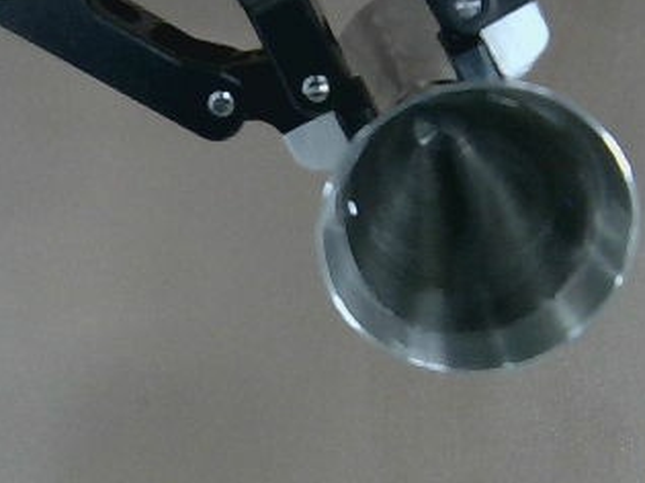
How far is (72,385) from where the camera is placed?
36.8 centimetres

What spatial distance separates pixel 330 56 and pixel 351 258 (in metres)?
0.045

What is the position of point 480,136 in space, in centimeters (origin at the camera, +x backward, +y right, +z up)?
(-15.1, 2.4, 1.6)

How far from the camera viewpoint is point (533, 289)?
5.91 inches

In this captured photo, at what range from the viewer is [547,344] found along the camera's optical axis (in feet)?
0.473

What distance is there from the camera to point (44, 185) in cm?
35.9

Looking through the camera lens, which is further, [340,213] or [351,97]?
[351,97]

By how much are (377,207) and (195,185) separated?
0.214 meters

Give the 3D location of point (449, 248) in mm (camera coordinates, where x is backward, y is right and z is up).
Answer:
(-157, 21, -1)

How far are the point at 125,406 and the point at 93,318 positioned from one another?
3.7cm

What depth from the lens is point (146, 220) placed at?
14.23 inches

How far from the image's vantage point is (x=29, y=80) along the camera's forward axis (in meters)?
0.355

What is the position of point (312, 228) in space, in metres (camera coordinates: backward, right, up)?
(-0.369, -0.004, 0.005)

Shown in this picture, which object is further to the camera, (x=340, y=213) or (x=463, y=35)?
(x=463, y=35)

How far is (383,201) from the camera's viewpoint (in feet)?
0.510

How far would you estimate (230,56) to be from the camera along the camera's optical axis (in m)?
0.184

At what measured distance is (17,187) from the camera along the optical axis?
359 mm

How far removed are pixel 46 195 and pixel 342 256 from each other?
242mm

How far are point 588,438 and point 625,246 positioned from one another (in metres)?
0.253

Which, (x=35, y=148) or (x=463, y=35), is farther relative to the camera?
(x=35, y=148)

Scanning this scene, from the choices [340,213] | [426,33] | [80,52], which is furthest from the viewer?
[426,33]

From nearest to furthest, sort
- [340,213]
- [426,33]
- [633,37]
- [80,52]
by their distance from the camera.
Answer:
1. [340,213]
2. [80,52]
3. [426,33]
4. [633,37]

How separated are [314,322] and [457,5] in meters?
0.212
